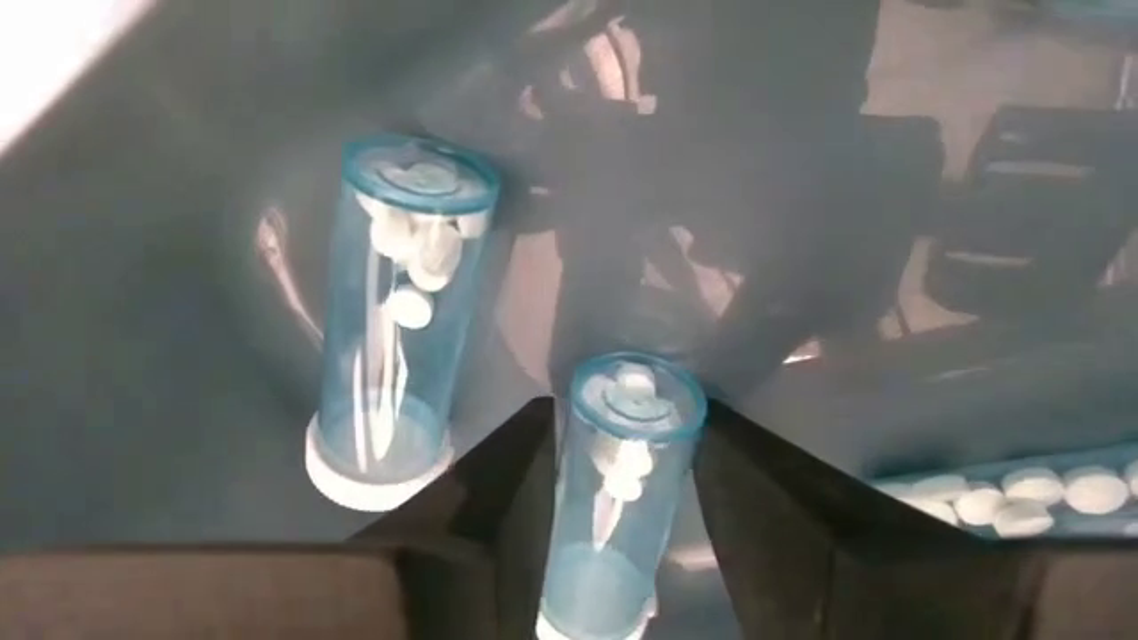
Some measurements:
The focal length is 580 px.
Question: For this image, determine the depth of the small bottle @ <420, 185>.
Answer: 8.4 cm

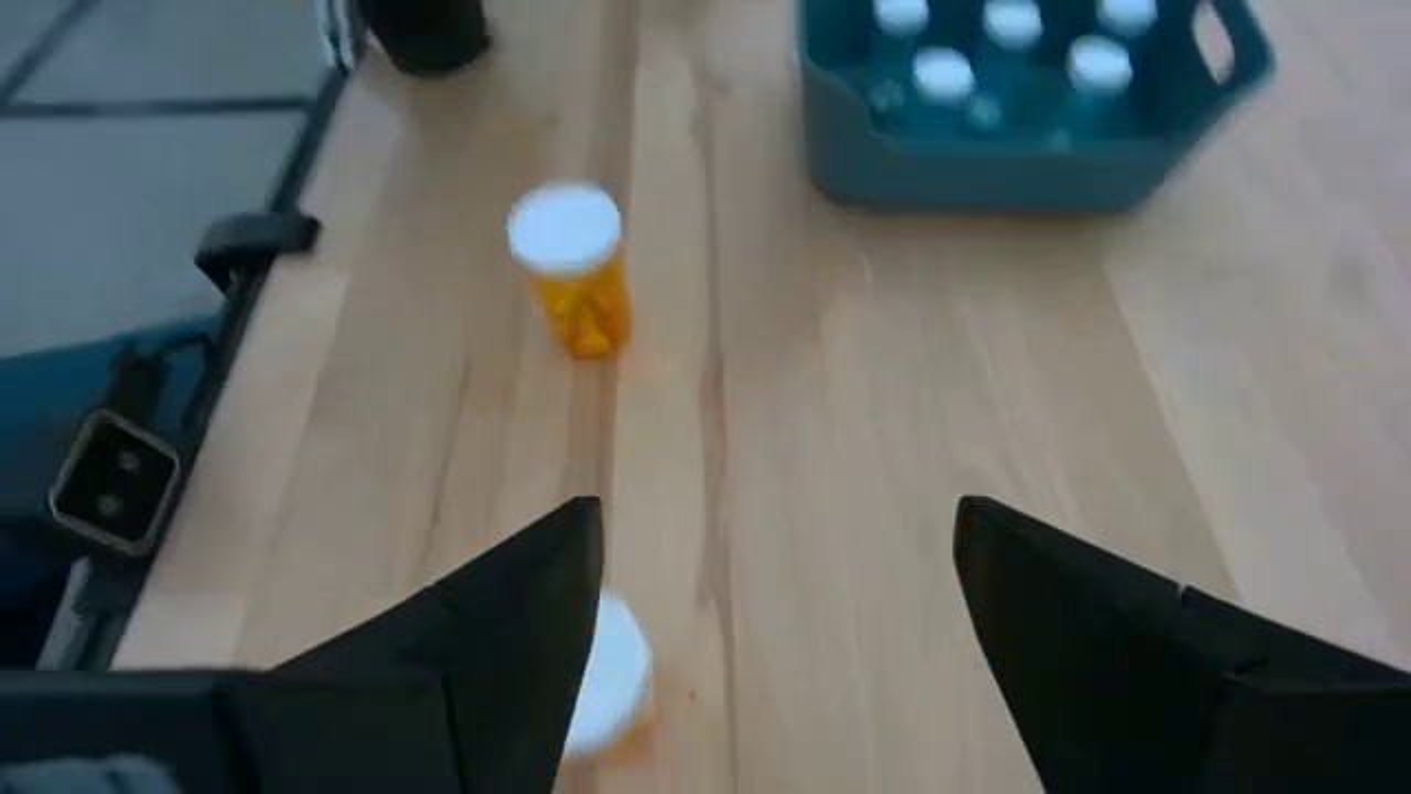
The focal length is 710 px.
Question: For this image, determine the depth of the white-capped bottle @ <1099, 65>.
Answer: 32.9 cm

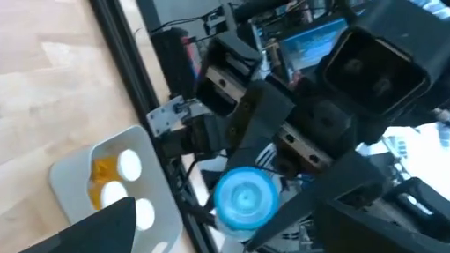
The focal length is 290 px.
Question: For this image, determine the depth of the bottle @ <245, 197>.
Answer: 14.3 cm

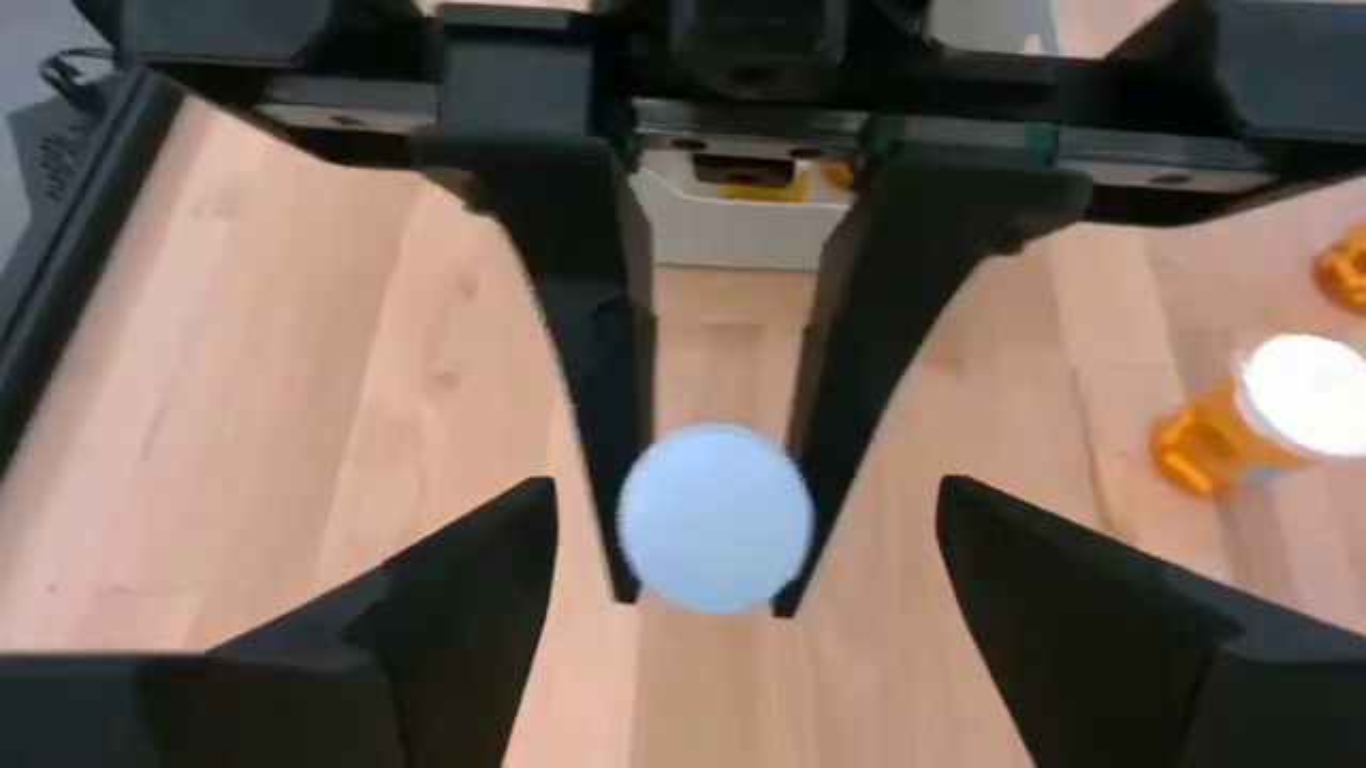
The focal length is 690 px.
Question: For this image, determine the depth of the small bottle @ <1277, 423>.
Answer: 22.8 cm

